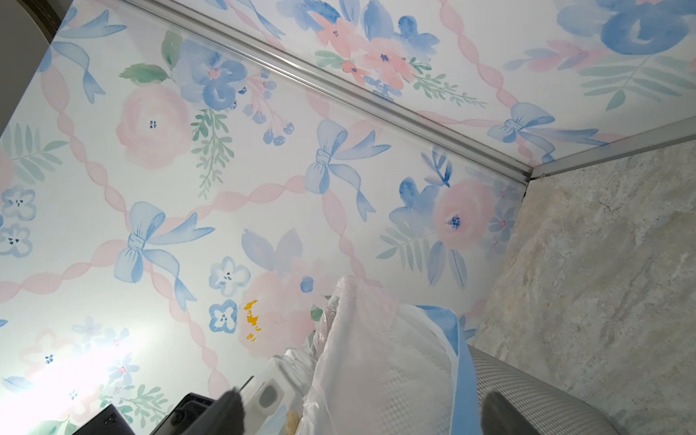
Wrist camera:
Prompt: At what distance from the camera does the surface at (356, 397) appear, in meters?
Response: 0.183 m

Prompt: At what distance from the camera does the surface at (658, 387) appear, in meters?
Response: 0.252 m

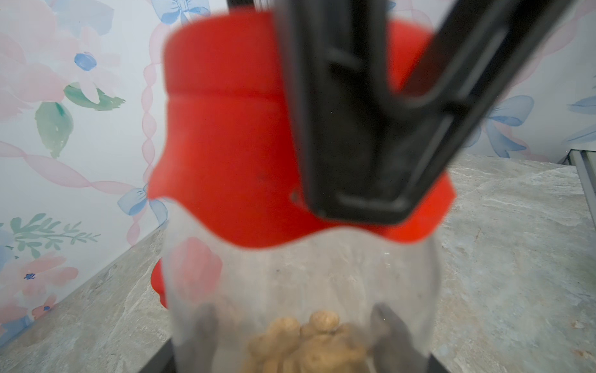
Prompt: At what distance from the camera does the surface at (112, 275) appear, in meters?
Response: 0.421 m

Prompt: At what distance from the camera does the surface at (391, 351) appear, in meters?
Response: 0.075 m

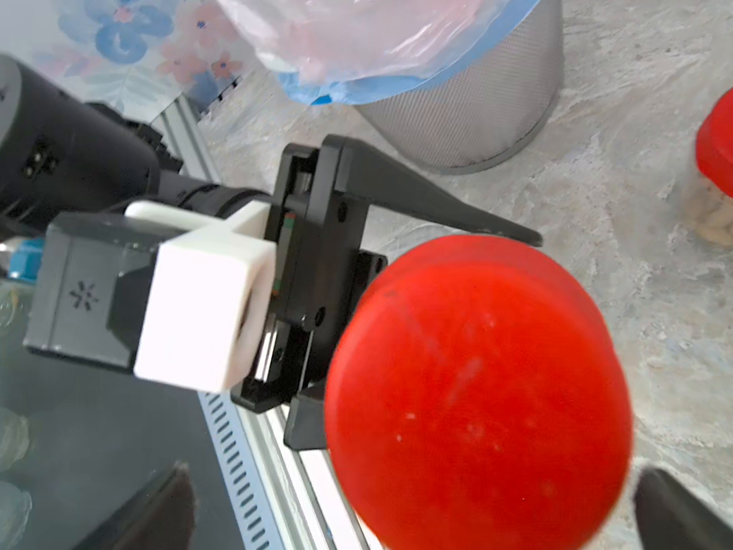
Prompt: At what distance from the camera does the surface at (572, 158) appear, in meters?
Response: 0.429 m

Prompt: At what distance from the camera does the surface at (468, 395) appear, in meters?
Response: 0.093 m

